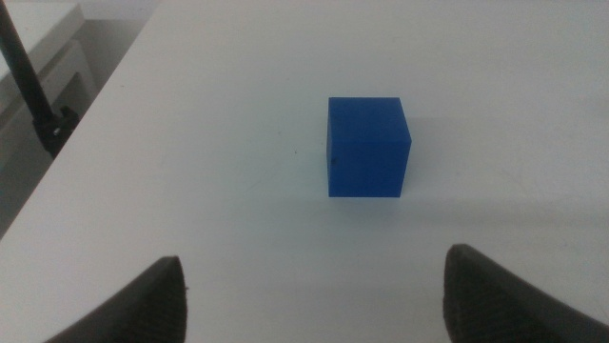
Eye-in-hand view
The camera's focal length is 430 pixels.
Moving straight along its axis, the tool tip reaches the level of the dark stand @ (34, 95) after 34 cm.
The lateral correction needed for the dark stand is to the left.
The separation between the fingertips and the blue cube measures 15 cm.
